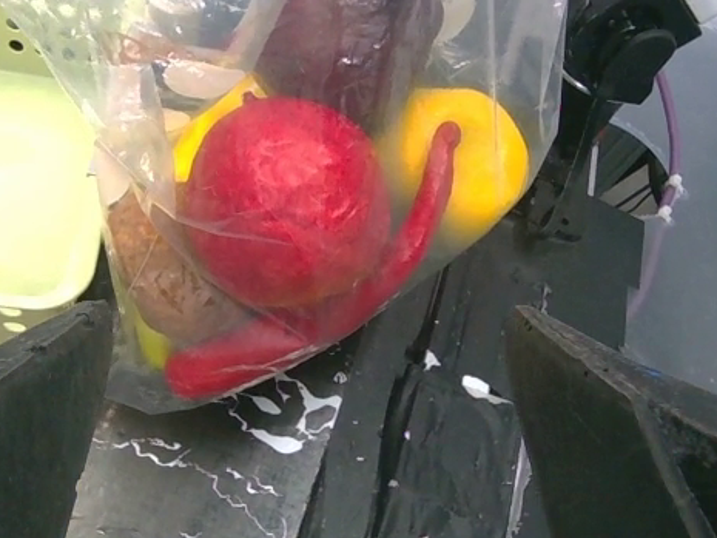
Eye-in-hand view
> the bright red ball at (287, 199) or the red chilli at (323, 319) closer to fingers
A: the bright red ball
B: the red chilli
A
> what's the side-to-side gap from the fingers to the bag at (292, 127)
5 millimeters to the left
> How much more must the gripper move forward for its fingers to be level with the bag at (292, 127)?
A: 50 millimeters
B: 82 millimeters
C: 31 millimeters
B
